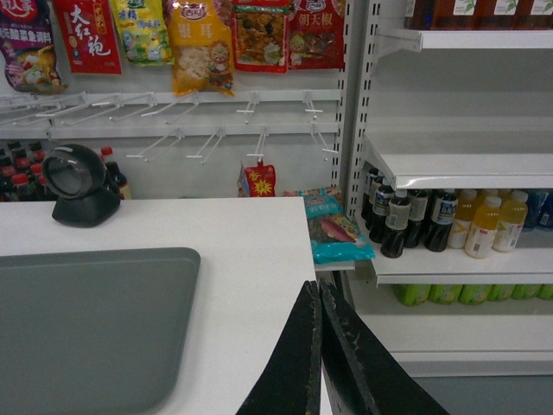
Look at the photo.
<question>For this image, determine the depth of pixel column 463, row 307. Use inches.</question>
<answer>45.5 in</answer>
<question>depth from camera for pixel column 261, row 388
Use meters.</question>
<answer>0.063 m</answer>
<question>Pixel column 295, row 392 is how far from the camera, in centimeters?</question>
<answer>6.2 cm</answer>
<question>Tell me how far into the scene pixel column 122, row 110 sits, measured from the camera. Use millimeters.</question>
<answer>1019 mm</answer>
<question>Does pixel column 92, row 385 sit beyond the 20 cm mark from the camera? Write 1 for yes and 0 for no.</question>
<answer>1</answer>
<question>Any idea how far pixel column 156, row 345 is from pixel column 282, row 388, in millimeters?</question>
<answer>362 mm</answer>
